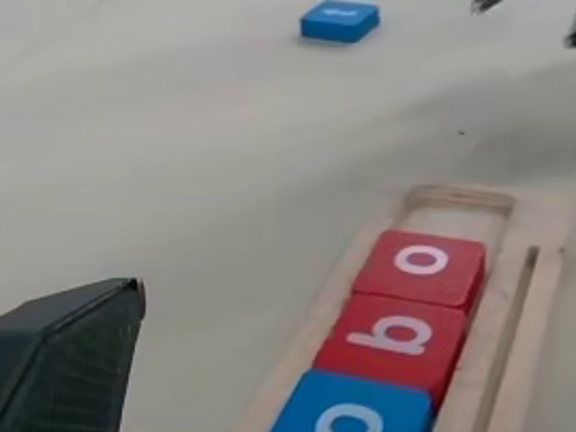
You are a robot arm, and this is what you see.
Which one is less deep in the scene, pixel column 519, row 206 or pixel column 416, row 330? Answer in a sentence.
It's pixel column 416, row 330.

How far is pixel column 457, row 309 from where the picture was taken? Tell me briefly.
Somewhere near 206 mm.

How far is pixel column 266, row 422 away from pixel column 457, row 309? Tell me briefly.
Looks like 57 mm.

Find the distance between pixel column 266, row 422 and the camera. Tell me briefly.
181 mm from the camera.

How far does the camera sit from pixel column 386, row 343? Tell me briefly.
Somewhere near 196 mm.

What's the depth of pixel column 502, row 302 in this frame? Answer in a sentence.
The camera is 210 mm from pixel column 502, row 302.

